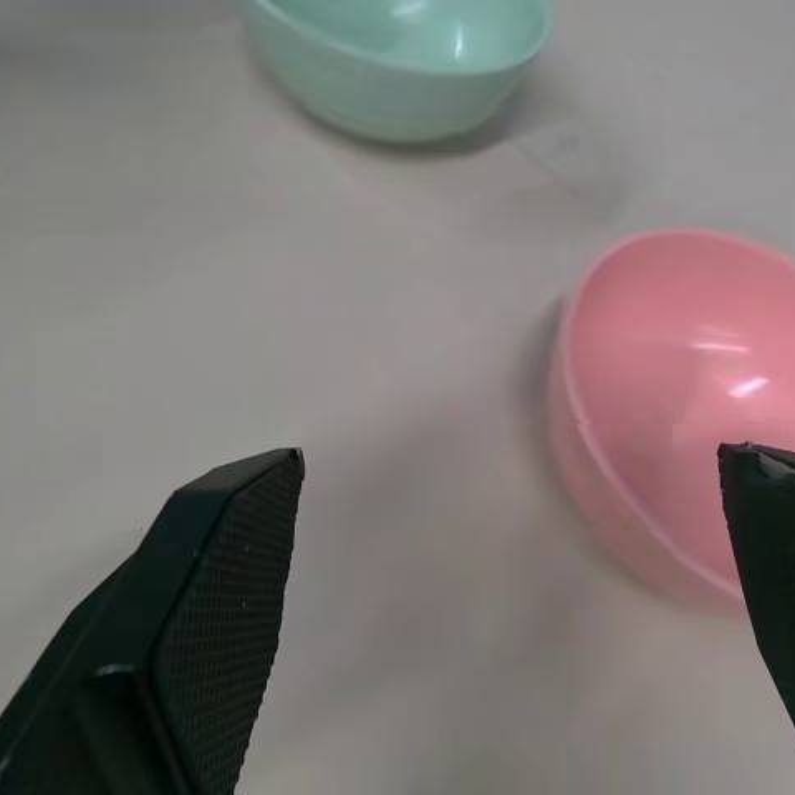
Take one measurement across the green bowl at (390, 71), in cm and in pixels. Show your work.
True span ~ 10.5 cm
Edge pixels: (270, 71), (525, 71)
Span in pixels = 525 - 270 = 255 px
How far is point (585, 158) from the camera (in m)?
0.339
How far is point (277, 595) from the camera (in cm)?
9.2
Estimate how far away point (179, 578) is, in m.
0.063
